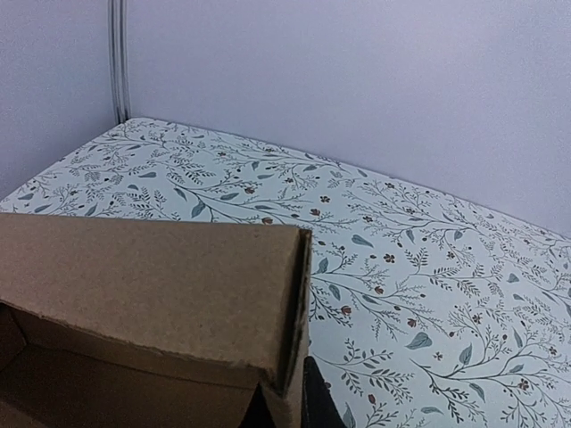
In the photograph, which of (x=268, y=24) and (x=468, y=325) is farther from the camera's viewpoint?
(x=268, y=24)

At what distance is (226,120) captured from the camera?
0.614 meters

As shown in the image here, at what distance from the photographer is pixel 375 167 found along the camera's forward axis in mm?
571

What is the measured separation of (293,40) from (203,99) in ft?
0.756

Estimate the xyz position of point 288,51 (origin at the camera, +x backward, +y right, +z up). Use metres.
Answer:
(-0.495, 0.003, 0.289)

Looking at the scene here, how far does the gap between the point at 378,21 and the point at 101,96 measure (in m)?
0.615

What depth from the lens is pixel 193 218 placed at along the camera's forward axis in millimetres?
401

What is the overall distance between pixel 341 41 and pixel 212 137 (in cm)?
31.5

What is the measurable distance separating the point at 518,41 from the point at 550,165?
248mm

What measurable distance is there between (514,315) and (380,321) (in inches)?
8.23

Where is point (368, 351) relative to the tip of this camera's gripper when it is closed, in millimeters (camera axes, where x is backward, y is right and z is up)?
(-180, 79, -86)

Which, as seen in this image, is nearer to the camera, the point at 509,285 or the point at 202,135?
the point at 509,285

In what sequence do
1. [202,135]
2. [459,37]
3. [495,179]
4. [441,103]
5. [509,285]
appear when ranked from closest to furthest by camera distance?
[509,285], [459,37], [441,103], [495,179], [202,135]

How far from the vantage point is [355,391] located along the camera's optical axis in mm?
238

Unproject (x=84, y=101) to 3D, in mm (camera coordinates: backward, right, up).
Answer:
(-546, -453, 248)

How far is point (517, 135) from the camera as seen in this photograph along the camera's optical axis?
1.432ft

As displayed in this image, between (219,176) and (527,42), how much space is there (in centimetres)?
57.9

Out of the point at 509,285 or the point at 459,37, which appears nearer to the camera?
the point at 509,285

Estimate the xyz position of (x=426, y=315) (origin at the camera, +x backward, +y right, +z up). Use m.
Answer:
(-0.313, 0.162, -0.119)

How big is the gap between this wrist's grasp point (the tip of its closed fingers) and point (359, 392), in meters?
0.193

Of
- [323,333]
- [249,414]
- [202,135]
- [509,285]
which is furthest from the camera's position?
[202,135]

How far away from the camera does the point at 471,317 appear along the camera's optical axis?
0.313m

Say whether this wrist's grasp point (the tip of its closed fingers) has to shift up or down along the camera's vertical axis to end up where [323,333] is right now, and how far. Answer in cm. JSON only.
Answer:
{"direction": "down", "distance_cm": 6.8}

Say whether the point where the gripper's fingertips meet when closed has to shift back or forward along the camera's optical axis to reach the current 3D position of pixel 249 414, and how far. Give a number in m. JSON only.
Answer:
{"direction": "back", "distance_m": 0.028}

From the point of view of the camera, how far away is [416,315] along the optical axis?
31.3cm

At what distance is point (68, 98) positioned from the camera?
1.637 ft

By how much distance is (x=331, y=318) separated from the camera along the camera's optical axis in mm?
301
